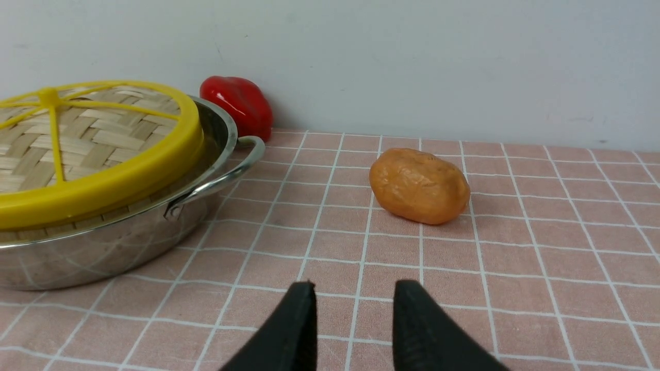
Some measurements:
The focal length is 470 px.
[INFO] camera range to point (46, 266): 29 centimetres
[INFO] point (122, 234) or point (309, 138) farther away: point (309, 138)
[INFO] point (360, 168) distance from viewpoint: 47 centimetres
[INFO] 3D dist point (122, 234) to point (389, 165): 21 centimetres
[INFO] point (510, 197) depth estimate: 42 centimetres
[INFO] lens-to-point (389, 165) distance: 39 centimetres
